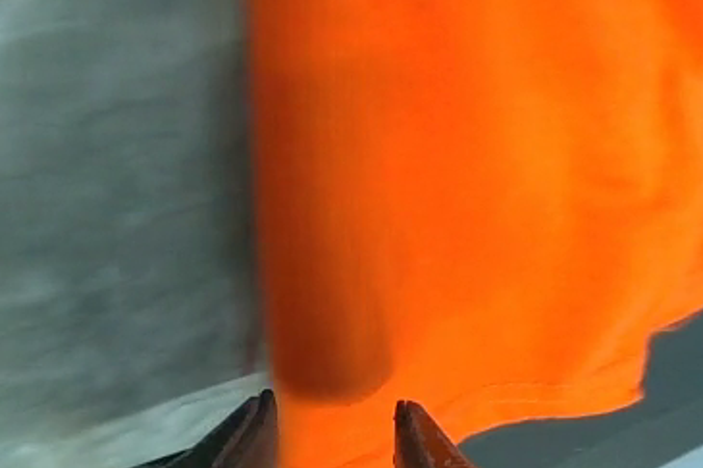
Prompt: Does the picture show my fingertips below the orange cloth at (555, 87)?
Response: yes

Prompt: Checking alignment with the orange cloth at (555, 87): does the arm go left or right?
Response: right

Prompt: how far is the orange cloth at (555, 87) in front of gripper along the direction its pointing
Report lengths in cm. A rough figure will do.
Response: approx. 5 centimetres

